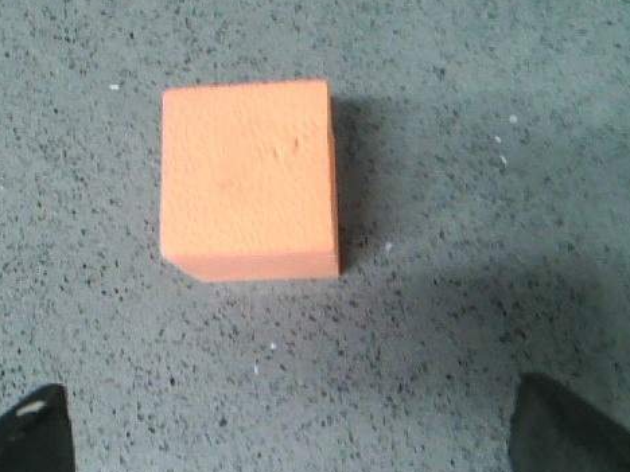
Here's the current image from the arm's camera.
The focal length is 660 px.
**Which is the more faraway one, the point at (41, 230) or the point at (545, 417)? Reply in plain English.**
The point at (41, 230), it's more distant.

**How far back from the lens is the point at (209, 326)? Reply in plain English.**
Estimated at 280 millimeters.

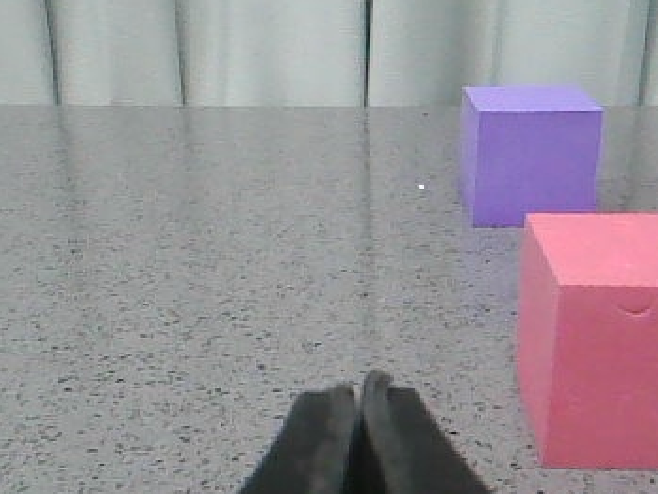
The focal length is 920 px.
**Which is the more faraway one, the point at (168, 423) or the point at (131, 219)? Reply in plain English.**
The point at (131, 219), it's more distant.

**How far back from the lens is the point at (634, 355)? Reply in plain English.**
Estimated at 259 millimeters.

